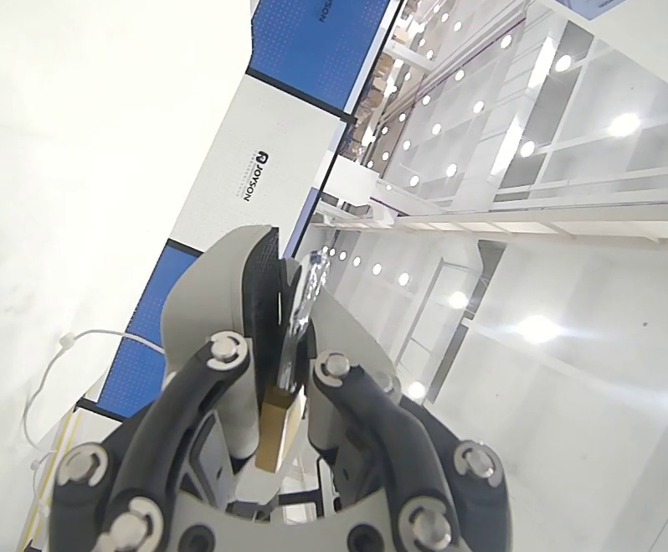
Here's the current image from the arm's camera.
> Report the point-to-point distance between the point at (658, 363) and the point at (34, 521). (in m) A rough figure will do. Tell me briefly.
Straight line: 8.0 m.
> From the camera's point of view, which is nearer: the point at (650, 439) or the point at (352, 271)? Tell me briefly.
the point at (650, 439)
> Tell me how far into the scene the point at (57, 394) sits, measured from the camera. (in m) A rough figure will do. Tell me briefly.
Roughly 0.4 m from the viewpoint.
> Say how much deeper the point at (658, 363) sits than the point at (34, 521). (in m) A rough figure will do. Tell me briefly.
Something like 2.7 m.
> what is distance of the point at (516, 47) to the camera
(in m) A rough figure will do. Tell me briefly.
The camera is 8.0 m from the point at (516, 47).
